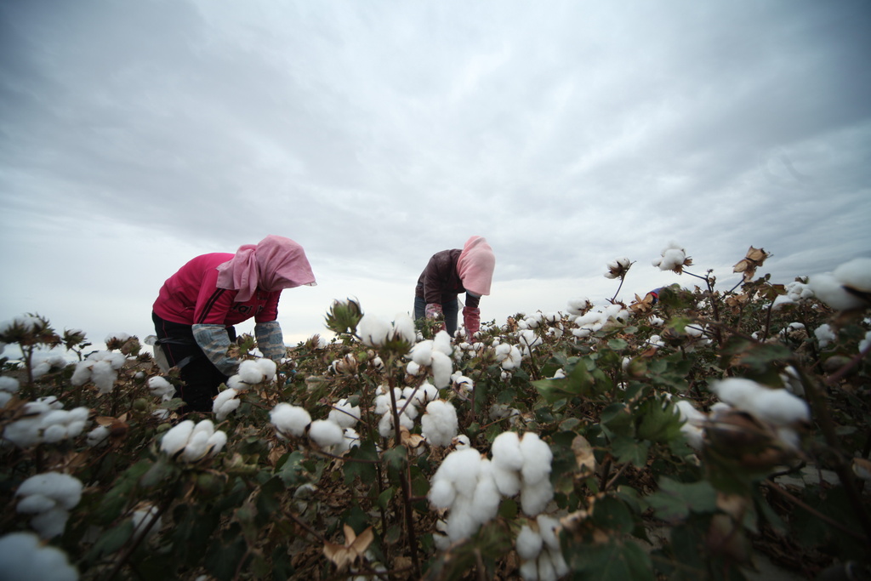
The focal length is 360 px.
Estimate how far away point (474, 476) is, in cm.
63.2
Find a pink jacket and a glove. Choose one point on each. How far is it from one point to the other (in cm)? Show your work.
Pink jacket: at (210, 299), depth ≈ 168.1 cm
Glove: at (215, 347), depth ≈ 165.3 cm
Gap in the image plane ≈ 22.2 cm
Depth gap = 168.1 - 165.3 = 2.8 cm
Straight-line distance = sqrt(gap in the image plane^2 + depth gap^2) = sqrt(22.2^2 + 2.8^2) = 22.4 cm
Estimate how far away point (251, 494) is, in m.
0.653
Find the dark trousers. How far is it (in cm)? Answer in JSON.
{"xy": [190, 364], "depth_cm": 175.4}
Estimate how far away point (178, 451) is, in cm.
62.3
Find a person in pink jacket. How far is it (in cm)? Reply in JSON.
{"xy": [224, 306], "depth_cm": 172.3}
